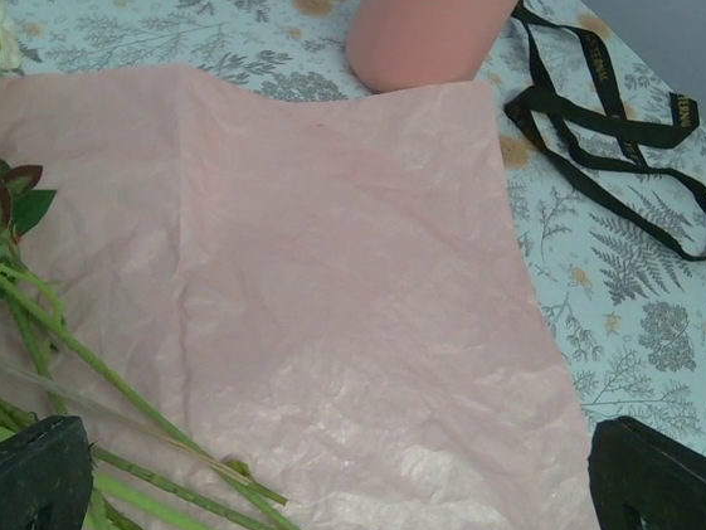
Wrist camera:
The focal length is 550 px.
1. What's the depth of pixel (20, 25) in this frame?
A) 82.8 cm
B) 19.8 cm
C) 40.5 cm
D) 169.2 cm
C) 40.5 cm
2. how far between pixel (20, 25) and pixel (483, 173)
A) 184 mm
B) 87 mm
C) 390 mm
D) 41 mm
C) 390 mm
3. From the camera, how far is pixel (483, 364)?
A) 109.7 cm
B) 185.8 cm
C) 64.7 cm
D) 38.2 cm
D) 38.2 cm
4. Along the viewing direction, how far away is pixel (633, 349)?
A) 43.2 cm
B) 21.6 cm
A) 43.2 cm
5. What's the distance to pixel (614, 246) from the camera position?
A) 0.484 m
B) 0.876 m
A) 0.484 m
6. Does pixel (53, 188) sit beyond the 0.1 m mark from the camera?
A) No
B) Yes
B) Yes
